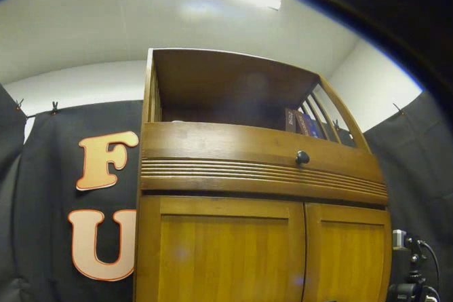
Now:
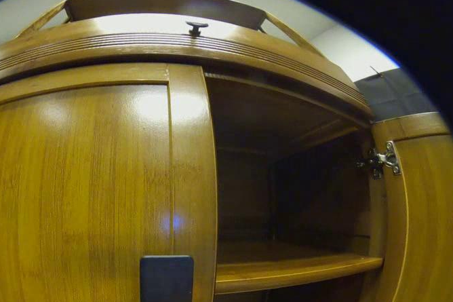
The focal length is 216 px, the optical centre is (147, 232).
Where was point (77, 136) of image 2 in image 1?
[252, 251]
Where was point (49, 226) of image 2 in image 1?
[237, 295]
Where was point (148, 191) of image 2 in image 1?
[280, 279]
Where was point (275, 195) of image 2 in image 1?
hidden
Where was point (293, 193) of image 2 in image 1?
hidden
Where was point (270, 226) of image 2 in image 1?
hidden
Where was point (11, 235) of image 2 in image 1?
[215, 300]
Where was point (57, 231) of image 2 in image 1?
[241, 297]
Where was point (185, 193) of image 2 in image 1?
[293, 279]
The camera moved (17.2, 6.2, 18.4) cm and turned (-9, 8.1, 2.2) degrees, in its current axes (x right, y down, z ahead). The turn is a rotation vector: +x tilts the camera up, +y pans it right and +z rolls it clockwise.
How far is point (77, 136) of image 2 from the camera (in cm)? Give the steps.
Match in image 1: (252, 251)
Lens distortion: too large to triangulate
Estimated depth ≈ 14.6 cm
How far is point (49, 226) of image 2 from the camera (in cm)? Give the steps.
Match in image 1: (237, 295)
Lens distortion: too large to triangulate
Estimated depth ≈ 15.2 cm
